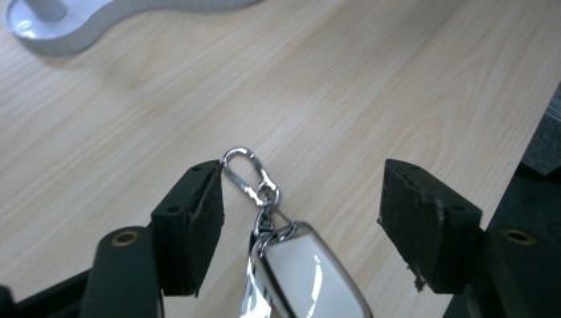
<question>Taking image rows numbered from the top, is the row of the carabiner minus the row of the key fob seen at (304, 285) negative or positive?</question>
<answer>negative</answer>
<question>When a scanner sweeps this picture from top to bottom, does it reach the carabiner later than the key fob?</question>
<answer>no</answer>
